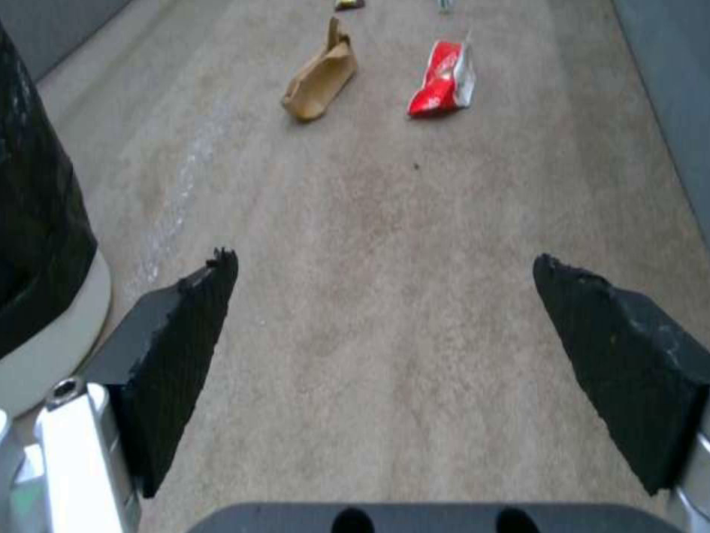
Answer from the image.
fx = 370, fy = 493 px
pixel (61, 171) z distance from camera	40.1 centimeters
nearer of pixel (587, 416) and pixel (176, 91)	pixel (587, 416)
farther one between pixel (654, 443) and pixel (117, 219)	pixel (117, 219)
